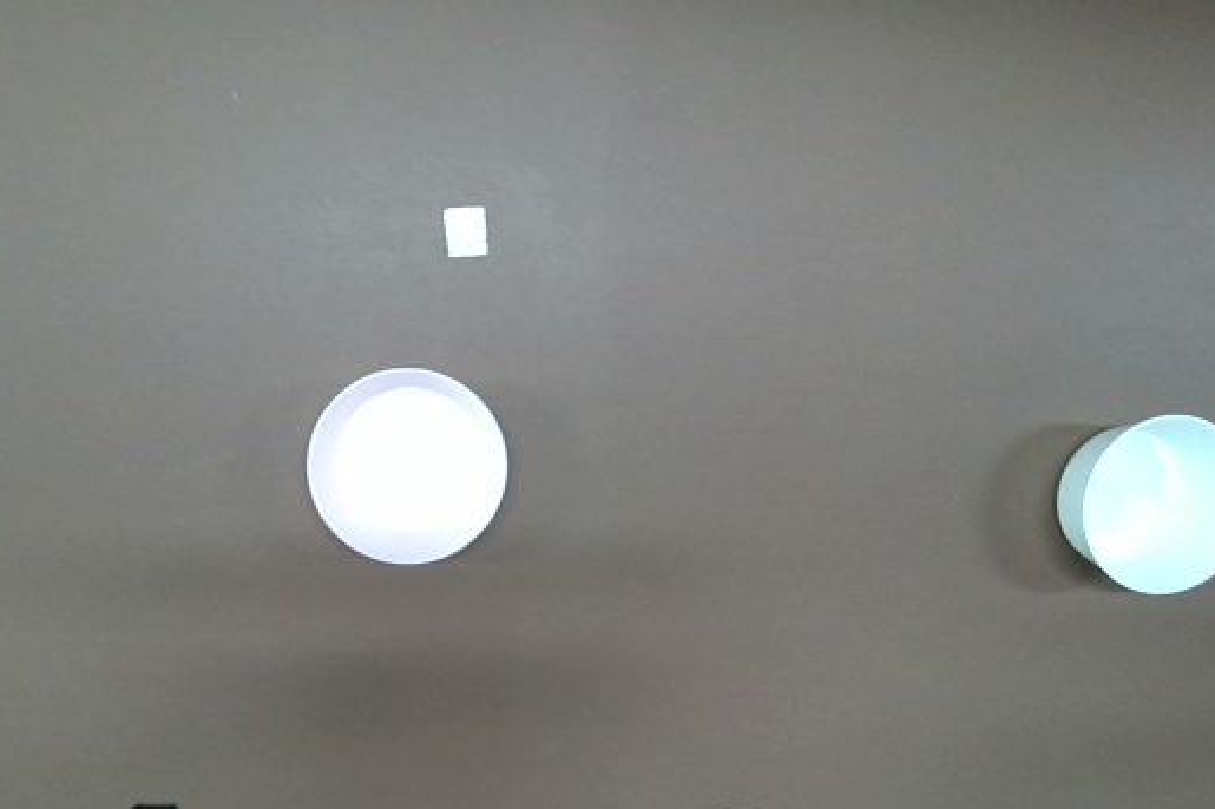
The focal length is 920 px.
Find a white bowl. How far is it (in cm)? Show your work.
Pixel: (1157, 494)
Opposite edges: (1135, 425), (1181, 591)
Size in pixels = √((1181 − 1135)² + (591 − 425)²) = 172 px
Real size ≈ 11.7 cm
Distance from the camera = focal length × real size / size in pixels = 920 × 11.7 / 172 = 62.6 cm
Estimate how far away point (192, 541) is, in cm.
59.2
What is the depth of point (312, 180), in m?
0.57
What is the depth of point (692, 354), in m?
0.60
